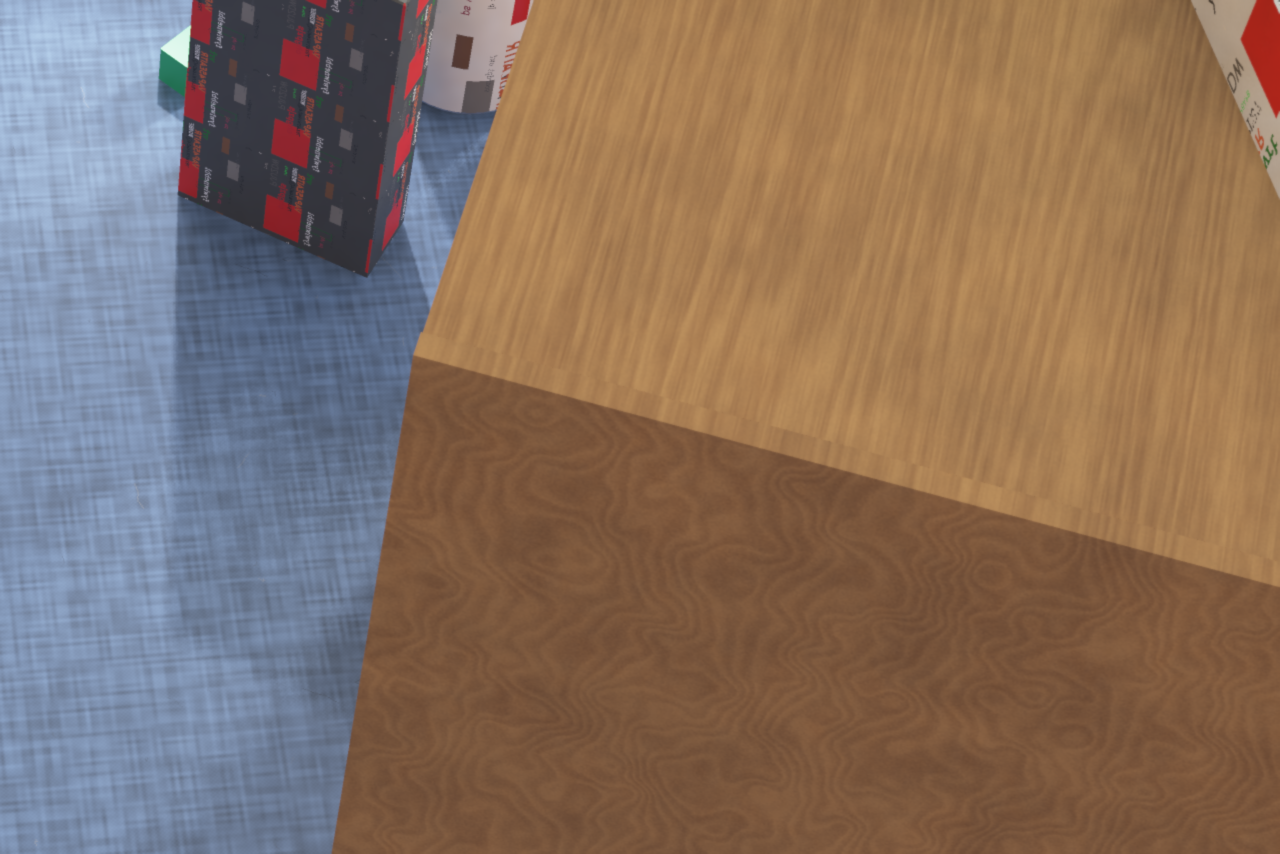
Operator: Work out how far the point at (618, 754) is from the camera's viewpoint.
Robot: 1.154 m.
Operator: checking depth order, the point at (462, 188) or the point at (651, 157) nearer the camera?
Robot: The point at (651, 157).
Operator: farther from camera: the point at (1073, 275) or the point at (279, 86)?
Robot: The point at (279, 86).
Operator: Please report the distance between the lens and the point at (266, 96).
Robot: 1.613 m.
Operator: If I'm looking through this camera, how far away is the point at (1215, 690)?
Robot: 1.061 m.
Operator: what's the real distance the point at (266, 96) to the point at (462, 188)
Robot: 0.138 m.
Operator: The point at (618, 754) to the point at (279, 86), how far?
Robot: 0.538 m.
